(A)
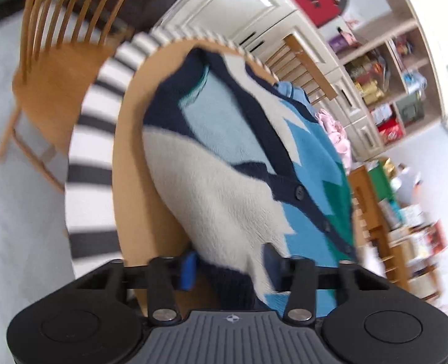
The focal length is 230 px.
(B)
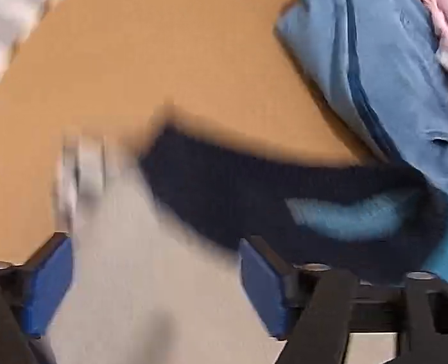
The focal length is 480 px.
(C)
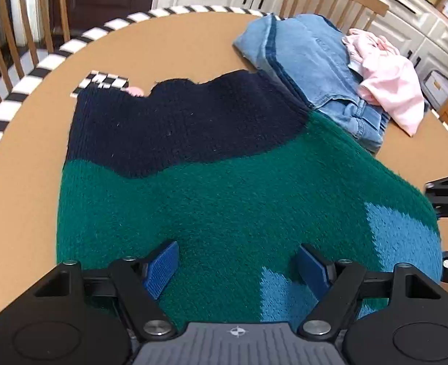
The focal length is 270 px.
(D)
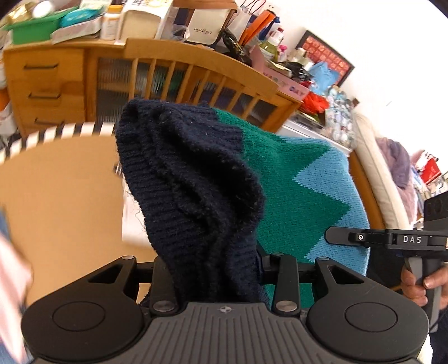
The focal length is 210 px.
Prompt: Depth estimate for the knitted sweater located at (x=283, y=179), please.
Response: Around 7.8 inches.

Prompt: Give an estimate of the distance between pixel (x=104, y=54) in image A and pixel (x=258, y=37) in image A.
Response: Around 34.3 inches.

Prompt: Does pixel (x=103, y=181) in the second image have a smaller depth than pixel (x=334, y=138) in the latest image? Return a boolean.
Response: True

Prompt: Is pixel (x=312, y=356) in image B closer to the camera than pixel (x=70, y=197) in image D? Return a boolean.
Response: True

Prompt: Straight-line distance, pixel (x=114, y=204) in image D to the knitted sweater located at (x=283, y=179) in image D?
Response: Around 11.6 inches.

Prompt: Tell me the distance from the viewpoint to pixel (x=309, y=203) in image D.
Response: Around 7.9 inches.

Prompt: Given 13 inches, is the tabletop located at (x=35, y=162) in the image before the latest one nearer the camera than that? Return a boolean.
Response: True

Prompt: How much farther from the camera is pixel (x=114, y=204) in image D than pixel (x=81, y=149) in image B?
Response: 3.0 inches.

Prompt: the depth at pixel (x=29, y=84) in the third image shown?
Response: Around 10.1 inches.

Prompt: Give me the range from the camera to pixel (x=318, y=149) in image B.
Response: Around 14.5 inches.

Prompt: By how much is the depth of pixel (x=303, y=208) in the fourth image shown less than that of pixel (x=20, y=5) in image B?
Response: 3.8 inches.

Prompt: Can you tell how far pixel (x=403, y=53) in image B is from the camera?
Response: Around 16.8 inches.

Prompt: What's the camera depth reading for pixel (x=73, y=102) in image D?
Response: Around 24.3 inches.

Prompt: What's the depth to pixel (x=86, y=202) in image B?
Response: Around 9.8 inches.

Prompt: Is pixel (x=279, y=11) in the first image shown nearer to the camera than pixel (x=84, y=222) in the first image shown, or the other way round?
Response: Pixel (x=84, y=222) in the first image shown.

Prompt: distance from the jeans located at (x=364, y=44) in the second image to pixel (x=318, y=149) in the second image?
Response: Around 4.5 inches.

